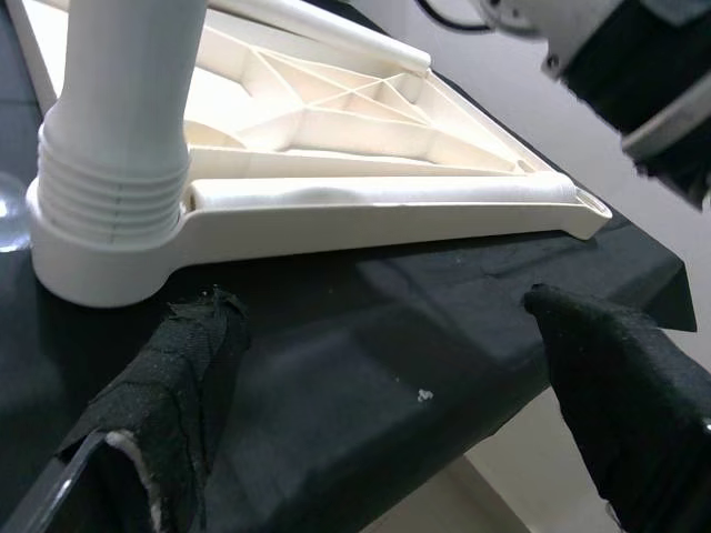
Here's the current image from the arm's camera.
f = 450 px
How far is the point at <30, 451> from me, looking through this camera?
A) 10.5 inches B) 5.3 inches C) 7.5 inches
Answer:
B) 5.3 inches
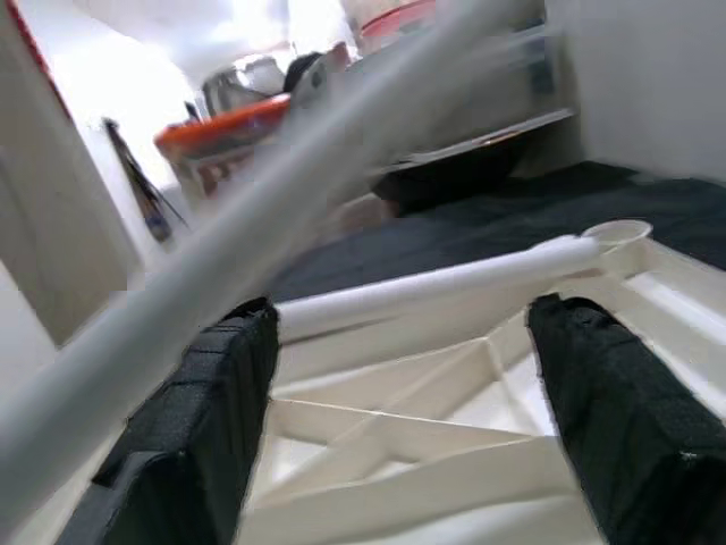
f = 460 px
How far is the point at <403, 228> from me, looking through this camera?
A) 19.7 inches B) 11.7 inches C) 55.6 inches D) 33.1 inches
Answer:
D) 33.1 inches
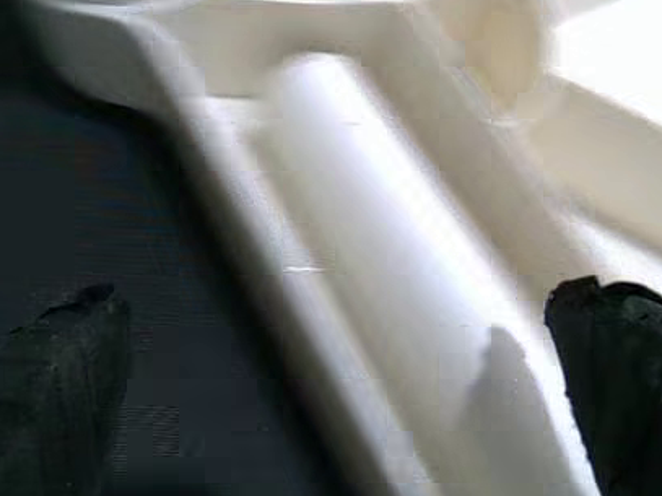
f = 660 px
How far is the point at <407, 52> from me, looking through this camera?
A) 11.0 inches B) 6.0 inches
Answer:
B) 6.0 inches
